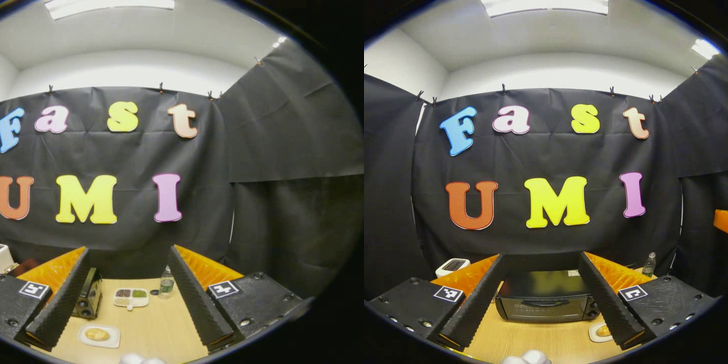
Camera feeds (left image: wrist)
* **the surface at (x=68, y=194) depth:** 0.74 m
* **the surface at (x=102, y=176) z-depth:** 0.83 m
* **the surface at (x=53, y=235) depth:** 0.66 m
* **distance the surface at (x=94, y=296) to the surface at (x=229, y=179):** 1.05 m
* **camera range to the surface at (x=94, y=296):** 0.41 m
* **sensor-to-surface at (x=167, y=94) distance:** 1.08 m
* **the surface at (x=229, y=179) z distance from camera:** 1.06 m
* **range the surface at (x=68, y=194) to the surface at (x=167, y=94):** 1.08 m
